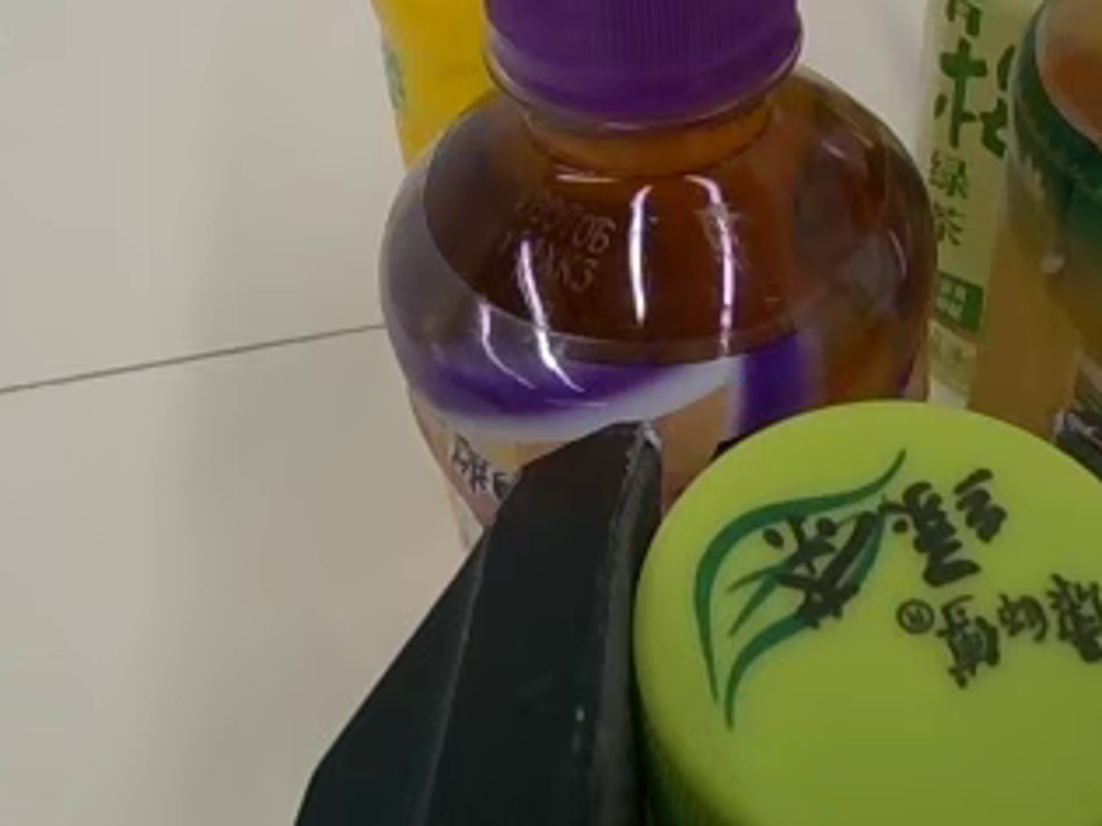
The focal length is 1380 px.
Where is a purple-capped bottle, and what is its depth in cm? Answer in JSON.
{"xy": [662, 232], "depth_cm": 13.3}
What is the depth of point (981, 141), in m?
0.235
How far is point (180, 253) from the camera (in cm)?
31.8
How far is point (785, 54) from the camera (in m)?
0.131
